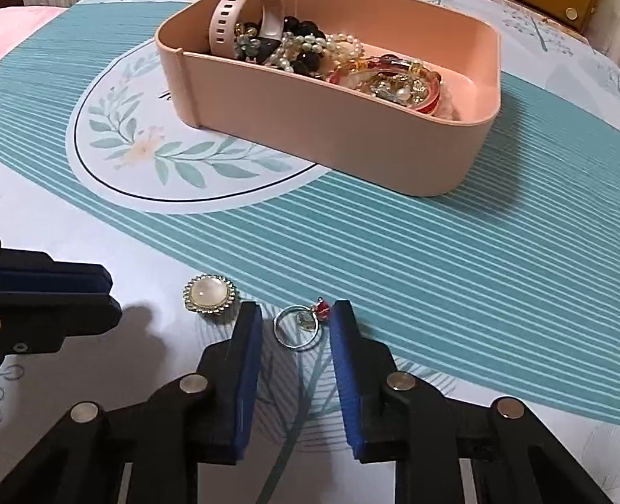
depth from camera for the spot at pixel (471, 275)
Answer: Estimated at 6.5in.
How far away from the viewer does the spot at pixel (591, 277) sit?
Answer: Looks like 6.5in.
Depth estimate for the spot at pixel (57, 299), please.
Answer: 3.5in from the camera.
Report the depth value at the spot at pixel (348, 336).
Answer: The depth is 4.1in.
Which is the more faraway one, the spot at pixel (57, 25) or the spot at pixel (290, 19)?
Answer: the spot at pixel (57, 25)
